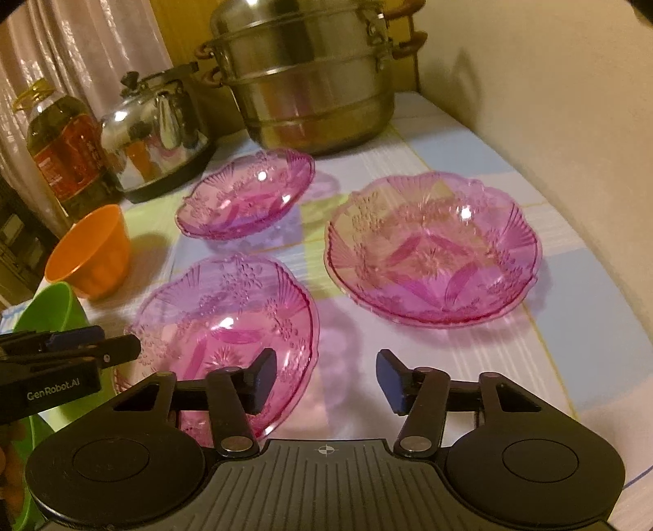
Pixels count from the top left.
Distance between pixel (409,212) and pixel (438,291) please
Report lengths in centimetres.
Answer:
approximately 9.4 centimeters
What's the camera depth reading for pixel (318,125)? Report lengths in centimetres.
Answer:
approximately 38.7 centimeters
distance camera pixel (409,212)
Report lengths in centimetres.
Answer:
approximately 29.6 centimeters
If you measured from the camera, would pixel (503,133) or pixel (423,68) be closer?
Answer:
pixel (503,133)
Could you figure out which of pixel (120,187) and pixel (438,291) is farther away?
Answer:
pixel (120,187)
